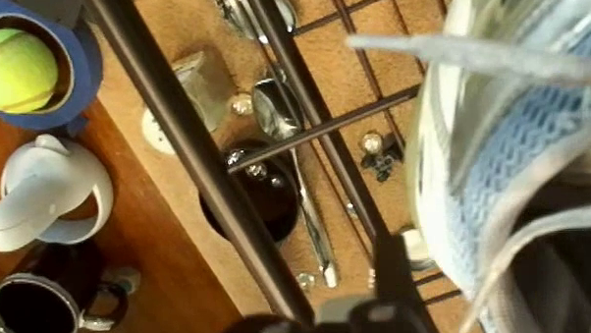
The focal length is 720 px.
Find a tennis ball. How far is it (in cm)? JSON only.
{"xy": [12, 65], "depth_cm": 53.4}
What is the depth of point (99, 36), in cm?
56.0
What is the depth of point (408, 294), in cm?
13.7
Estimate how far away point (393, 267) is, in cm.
14.9
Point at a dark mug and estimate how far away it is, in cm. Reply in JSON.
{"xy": [51, 296], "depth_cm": 60.8}
